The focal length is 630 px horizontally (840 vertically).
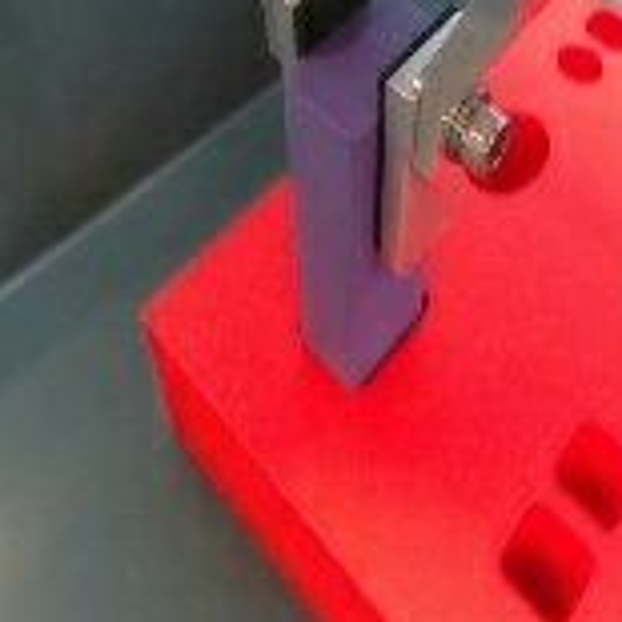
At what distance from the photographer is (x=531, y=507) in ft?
0.510

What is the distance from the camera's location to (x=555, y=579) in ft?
0.529

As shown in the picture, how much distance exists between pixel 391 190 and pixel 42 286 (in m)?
0.176

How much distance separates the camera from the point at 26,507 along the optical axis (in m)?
0.211

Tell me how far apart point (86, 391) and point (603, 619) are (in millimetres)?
178

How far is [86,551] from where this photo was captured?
0.668 ft

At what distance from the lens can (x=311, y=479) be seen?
6.29 inches

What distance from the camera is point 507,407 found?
168 mm

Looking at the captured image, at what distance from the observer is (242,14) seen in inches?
11.43

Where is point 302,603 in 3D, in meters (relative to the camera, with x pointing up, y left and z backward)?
(-0.069, 0.002, -0.194)

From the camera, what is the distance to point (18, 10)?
23.0 centimetres

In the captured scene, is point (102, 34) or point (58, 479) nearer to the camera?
point (58, 479)

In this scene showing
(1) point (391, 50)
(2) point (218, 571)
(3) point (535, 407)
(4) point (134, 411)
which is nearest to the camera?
(1) point (391, 50)

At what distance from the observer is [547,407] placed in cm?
16.8

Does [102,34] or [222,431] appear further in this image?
[102,34]

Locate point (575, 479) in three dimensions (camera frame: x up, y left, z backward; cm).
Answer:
(-3.6, -7.6, -17.6)

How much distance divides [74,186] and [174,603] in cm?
13.8

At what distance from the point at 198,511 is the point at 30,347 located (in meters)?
0.086

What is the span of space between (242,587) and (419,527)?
0.230 ft

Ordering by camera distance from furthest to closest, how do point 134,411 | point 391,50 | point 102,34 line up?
point 102,34 > point 134,411 > point 391,50

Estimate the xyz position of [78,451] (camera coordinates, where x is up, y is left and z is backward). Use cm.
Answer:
(-3.7, 8.1, -22.0)

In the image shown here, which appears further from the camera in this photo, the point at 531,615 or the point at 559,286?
the point at 559,286

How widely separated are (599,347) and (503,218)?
1.73 inches
